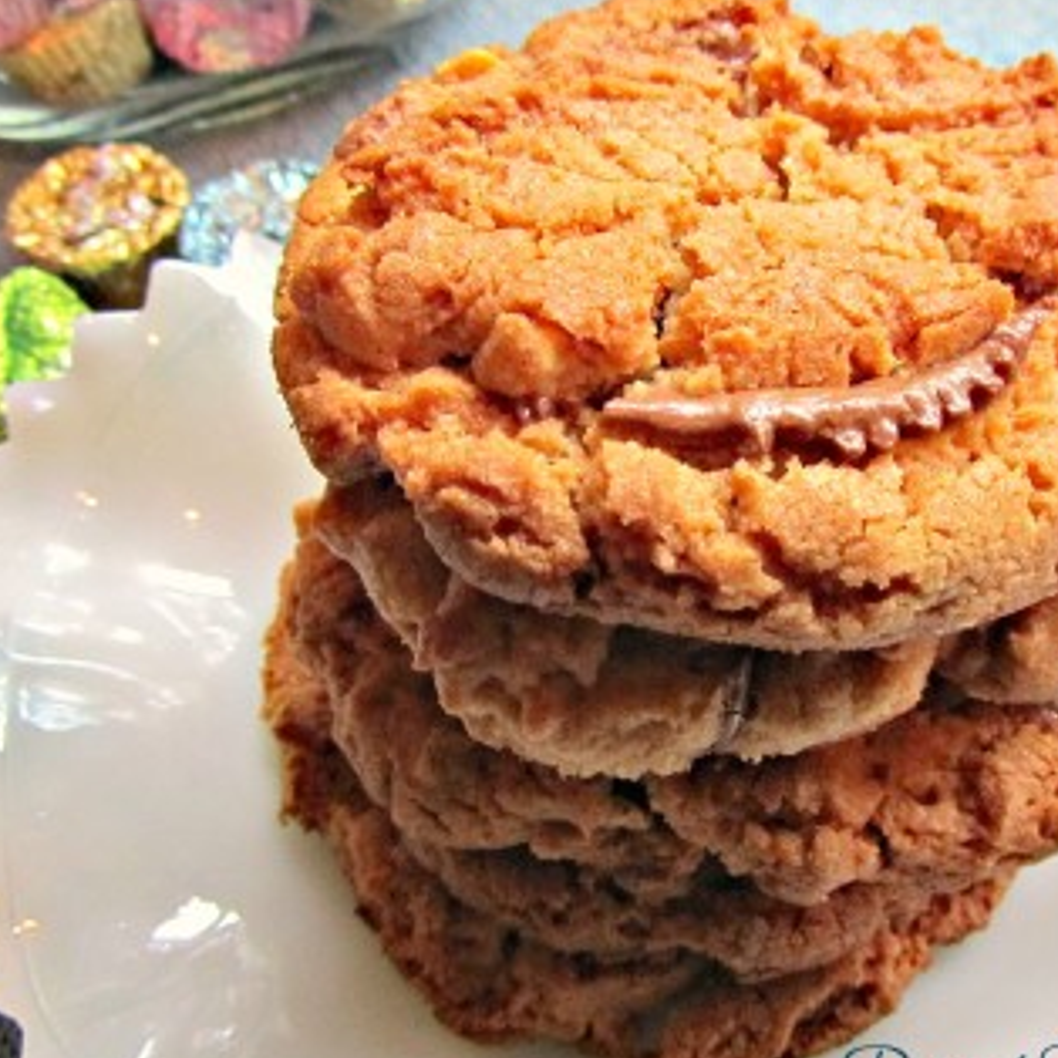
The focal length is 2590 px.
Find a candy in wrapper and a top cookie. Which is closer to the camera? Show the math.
Candy in wrapper: pixel (99, 217), depth ≈ 37.1 cm
Top cookie: pixel (736, 325), depth ≈ 26.8 cm
Depths: 26.8 < 37.1
Answer: top cookie
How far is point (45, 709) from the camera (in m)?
0.309
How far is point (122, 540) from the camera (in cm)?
32.6
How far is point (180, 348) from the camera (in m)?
0.337
